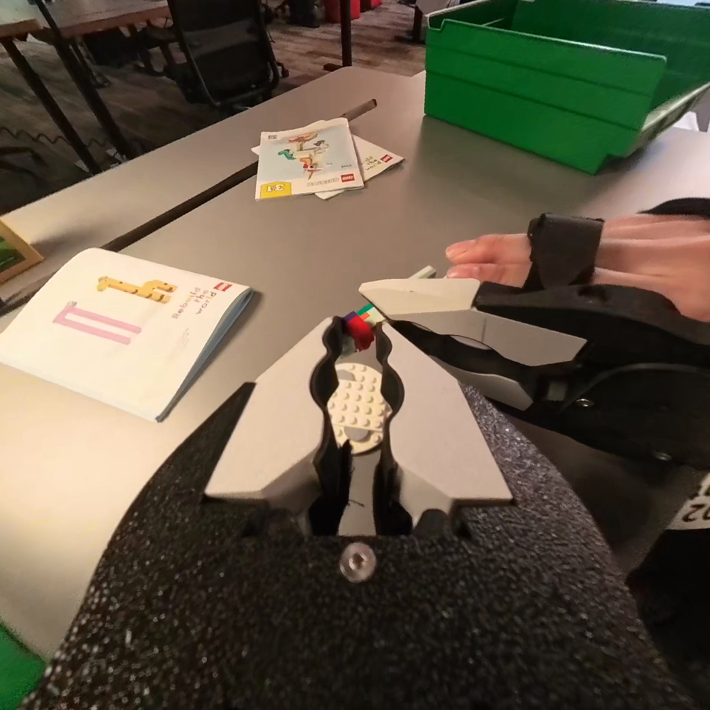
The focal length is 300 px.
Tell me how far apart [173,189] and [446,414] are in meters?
0.431

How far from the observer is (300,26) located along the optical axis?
4.076 m

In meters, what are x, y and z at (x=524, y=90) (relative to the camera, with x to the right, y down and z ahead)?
(0.195, -0.304, 0.343)

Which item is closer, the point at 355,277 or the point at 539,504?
the point at 539,504

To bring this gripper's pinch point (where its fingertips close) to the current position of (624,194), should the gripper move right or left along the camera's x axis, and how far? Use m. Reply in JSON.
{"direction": "right", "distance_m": 0.292}

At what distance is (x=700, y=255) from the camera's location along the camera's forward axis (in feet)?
0.351

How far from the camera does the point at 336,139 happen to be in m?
0.402

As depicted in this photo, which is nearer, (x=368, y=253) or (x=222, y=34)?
(x=368, y=253)

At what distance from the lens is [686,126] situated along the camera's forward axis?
53.5cm

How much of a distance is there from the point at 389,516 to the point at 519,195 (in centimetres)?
35.4

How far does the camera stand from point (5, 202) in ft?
5.911

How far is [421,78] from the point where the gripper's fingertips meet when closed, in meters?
0.651

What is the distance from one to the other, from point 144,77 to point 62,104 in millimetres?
836

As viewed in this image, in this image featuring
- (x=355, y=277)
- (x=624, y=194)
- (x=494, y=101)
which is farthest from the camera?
(x=494, y=101)

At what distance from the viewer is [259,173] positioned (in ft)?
1.213

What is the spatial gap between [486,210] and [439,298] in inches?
9.82

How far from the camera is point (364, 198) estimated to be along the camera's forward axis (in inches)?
13.31

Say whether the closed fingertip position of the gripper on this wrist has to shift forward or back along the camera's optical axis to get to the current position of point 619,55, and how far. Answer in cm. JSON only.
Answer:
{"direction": "forward", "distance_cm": 11.9}

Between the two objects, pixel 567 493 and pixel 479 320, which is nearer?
pixel 567 493

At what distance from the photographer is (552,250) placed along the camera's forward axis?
0.115m

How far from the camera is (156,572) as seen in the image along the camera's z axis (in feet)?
0.169

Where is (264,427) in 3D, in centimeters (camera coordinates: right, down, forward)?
(-2.4, 1.9, 7.9)

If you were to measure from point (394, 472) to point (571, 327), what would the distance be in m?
0.082

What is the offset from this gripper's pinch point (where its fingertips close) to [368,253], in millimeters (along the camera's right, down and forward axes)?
(13, -82, 133)

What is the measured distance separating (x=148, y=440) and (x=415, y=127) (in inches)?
19.98

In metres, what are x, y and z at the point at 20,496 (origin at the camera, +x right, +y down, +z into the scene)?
(-0.198, 0.084, 0.176)

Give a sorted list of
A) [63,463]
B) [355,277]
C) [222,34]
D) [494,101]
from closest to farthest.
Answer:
1. [63,463]
2. [355,277]
3. [494,101]
4. [222,34]
